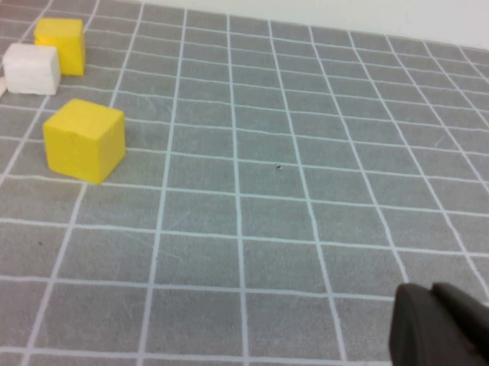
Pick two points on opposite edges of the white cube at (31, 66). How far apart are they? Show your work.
True size ≈ 3.8 cm
Edges: (30, 93), (33, 45)
Size in the image = sqrt((33 - 30)^2 + (93 - 45)^2) = 48 px
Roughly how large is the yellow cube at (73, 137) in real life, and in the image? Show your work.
True size ≈ 5.4 cm
Edges: (43, 128), (124, 152)
Size in the image = sqrt((124 - 43)^2 + (152 - 128)^2) = 84 px
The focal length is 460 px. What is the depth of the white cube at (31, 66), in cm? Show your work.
Depth = focal length * true size / size in the image = 460 * 3.8 / 48 = 36.4 cm
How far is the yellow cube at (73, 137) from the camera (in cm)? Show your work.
Depth = focal length * true size / size in the image = 460 * 5.4 / 84 = 29.6 cm
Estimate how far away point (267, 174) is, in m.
0.329
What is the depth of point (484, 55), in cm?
58.1
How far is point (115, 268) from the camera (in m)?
0.247
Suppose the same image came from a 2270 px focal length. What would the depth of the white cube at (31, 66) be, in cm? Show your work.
Depth = focal length * true size / size in the image = 2270 * 3.8 / 48 = 179.7 cm
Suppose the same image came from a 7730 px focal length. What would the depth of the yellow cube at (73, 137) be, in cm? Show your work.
Depth = focal length * true size / size in the image = 7730 * 5.4 / 84 = 496.9 cm
